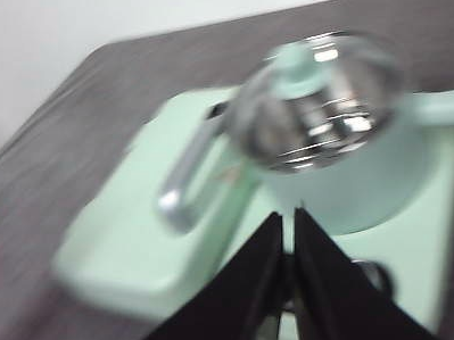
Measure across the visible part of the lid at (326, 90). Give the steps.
True size: about 14.2 cm
Opposite edges: (256, 160), (377, 40)
Apparent size = sqrt((377 - 256)^2 + (160 - 40)^2) = 170 px
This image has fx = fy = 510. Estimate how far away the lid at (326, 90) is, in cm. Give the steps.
Depth = focal length * true size / apparent size = 510 * 14.2 / 170 = 42.6 cm
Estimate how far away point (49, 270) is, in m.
0.615
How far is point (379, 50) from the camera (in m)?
0.416
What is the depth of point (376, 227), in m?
0.400
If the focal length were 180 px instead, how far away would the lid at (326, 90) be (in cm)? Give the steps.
Depth = focal length * true size / apparent size = 180 * 14.2 / 170 = 15.0 cm
